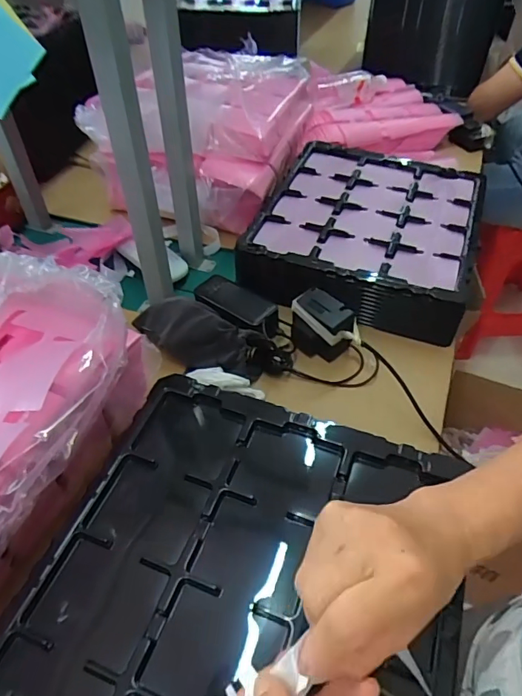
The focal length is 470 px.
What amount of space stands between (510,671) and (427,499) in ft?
0.375

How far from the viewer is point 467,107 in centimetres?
106.9

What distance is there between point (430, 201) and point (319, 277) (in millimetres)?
275

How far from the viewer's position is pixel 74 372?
43.5 centimetres

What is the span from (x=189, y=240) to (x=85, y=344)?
0.410 metres

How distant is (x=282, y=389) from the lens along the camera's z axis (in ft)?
2.095

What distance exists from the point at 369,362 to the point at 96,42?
49.4 cm

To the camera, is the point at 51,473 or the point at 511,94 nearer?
the point at 51,473

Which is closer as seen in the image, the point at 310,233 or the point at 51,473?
the point at 51,473

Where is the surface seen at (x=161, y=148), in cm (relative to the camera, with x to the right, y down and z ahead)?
(-16.0, -32.0, 75.8)

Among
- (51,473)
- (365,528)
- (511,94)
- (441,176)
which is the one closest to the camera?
(365,528)

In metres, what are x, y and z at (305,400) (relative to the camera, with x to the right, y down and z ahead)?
(0.060, 0.070, 0.637)

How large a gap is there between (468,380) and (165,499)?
0.624m

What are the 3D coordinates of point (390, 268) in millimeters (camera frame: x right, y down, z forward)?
(185, -113, 670)

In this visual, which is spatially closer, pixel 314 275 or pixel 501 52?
pixel 314 275

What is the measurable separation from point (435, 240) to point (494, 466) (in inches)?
18.03

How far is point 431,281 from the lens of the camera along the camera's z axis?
65.6cm

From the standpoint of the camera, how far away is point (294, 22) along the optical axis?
1366mm

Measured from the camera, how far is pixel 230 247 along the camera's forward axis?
885 mm

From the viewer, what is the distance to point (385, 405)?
619 millimetres

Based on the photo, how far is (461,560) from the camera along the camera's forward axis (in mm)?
278

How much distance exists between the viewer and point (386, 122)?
1.032 metres

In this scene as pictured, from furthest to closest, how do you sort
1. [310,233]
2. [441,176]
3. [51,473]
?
[441,176] → [310,233] → [51,473]
